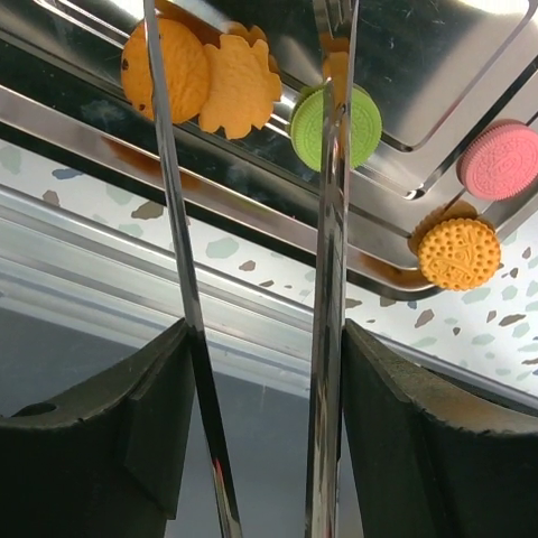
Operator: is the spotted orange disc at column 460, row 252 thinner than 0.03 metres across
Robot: No
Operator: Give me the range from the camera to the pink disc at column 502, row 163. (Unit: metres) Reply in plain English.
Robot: From the viewpoint of this photo, the pink disc at column 502, row 163 is 0.241 metres away.
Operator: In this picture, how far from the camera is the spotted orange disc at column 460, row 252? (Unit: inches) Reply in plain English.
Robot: The distance between the lens and the spotted orange disc at column 460, row 252 is 10.7 inches.
